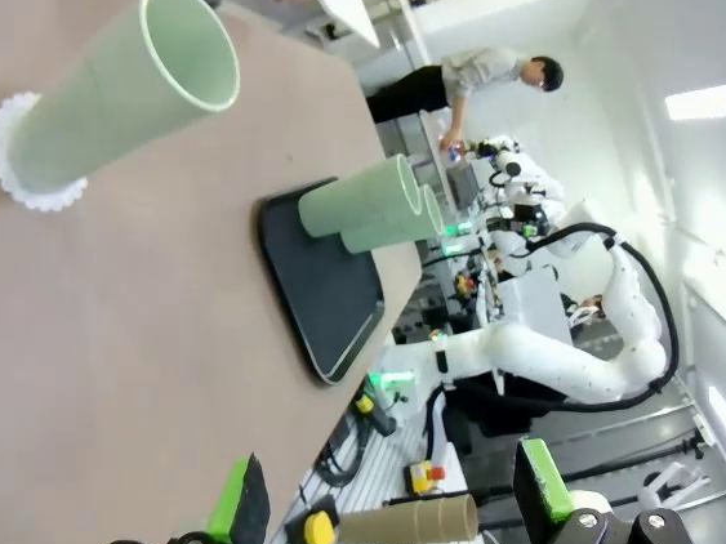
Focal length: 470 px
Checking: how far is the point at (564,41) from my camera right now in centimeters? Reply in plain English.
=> I'd say 439.2 centimetres.
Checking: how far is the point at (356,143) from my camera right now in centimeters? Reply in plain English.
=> I'd say 102.2 centimetres.
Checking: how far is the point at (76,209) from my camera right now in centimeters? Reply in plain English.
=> I'd say 31.2 centimetres.
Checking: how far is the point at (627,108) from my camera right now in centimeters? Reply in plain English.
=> I'd say 380.5 centimetres.
